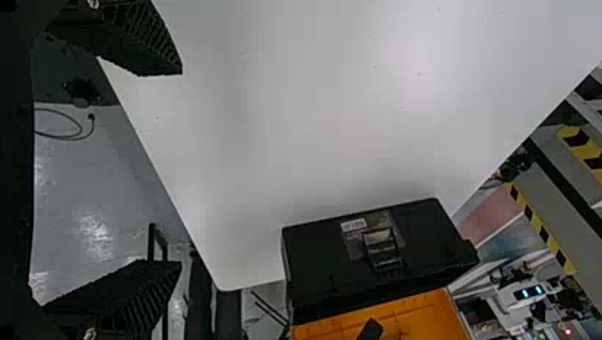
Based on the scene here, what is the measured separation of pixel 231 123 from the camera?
35.6 cm

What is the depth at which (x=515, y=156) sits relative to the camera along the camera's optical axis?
224.1 cm

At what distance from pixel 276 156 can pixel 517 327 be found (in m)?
9.623

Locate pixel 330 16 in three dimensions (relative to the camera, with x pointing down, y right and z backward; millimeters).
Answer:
(-137, 27, -280)

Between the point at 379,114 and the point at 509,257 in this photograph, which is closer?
the point at 379,114

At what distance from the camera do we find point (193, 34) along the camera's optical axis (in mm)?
263

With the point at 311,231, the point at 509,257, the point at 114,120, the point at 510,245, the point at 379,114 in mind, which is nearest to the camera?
the point at 379,114

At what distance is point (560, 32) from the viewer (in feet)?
1.188

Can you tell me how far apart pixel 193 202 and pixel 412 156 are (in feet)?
1.139

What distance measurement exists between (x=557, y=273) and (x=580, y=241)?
650.0 centimetres

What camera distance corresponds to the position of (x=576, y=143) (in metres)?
2.069

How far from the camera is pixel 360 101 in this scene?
377 mm

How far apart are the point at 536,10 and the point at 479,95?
11.5 centimetres

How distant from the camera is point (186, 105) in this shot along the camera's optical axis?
0.322 meters

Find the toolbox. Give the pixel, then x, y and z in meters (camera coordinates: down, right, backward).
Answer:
[322, 260], at (0.160, 0.037, -0.560)

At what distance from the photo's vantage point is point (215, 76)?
0.302 metres

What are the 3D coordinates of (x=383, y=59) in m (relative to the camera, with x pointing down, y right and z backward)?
(-0.117, 0.087, -0.333)

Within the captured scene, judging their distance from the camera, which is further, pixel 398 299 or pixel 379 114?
pixel 398 299
